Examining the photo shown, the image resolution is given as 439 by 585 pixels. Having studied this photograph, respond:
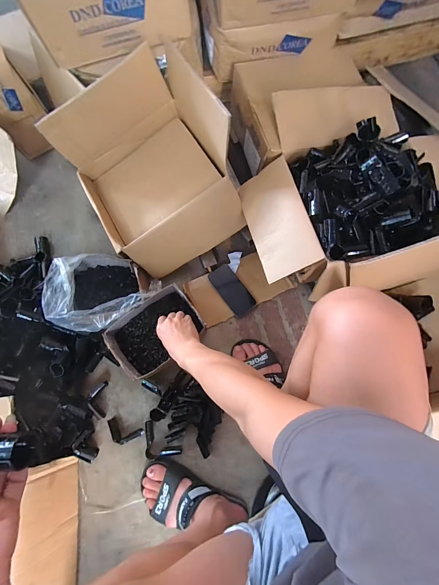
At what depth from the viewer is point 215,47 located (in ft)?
2.248

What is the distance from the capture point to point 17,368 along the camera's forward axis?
2.064 feet

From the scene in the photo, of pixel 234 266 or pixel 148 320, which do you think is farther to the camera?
pixel 234 266

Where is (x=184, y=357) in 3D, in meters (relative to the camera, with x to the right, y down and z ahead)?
(-0.067, 0.124, 0.520)

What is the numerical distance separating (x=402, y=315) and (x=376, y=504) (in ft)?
0.727

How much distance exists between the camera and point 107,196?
2.514 feet

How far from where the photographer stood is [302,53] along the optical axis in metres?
0.713

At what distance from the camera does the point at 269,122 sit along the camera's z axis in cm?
64.6

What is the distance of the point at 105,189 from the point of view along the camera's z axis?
0.775 m

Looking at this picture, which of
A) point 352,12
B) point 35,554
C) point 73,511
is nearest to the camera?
point 35,554

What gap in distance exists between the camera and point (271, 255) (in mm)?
620

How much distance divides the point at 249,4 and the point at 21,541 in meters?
1.158

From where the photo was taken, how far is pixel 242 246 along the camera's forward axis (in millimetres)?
782

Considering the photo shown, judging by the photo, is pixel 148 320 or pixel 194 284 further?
pixel 194 284

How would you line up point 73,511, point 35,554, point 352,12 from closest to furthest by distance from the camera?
point 35,554, point 73,511, point 352,12

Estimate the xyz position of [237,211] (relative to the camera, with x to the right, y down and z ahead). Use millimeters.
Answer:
(47, -204, 689)

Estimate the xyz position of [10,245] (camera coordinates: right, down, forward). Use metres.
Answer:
(-0.615, -0.139, 0.805)

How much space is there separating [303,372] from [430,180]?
19.63 inches

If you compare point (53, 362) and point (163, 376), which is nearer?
point (53, 362)

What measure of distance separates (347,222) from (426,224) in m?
0.201

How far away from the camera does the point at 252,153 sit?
2.358 feet

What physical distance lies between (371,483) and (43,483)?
654mm

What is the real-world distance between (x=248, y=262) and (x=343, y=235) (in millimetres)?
291
